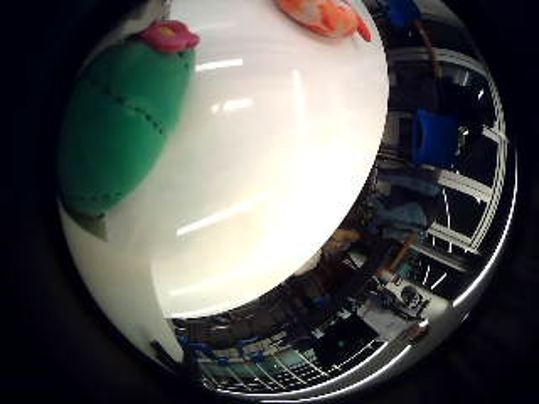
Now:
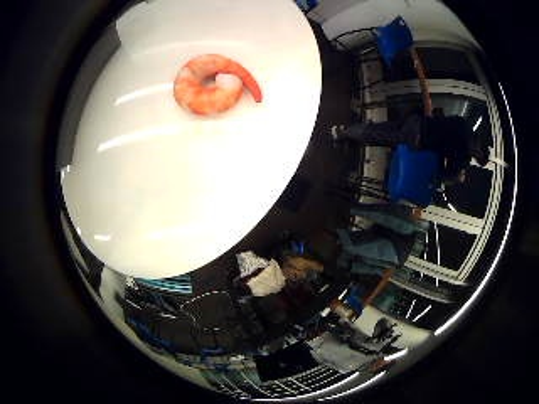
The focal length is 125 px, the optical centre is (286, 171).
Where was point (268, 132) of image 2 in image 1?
[368, 77]
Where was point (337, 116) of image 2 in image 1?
hidden
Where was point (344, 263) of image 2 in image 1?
[376, 230]
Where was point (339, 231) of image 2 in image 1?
[369, 198]
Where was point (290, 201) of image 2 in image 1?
hidden
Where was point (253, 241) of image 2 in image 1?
hidden
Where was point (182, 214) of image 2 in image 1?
[290, 200]
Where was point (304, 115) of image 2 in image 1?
[381, 67]
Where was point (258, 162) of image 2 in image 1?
[366, 111]
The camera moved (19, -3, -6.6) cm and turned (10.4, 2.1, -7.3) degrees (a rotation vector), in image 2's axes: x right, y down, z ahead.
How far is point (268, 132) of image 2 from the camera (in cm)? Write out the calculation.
Same point in image 1: (368, 77)
Lens distortion: too large to triangulate
Estimated depth ≈ 25.2 cm
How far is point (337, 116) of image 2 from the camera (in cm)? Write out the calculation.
Same point in image 1: hidden, so can't triangulate
Estimated depth ≈ 144.4 cm
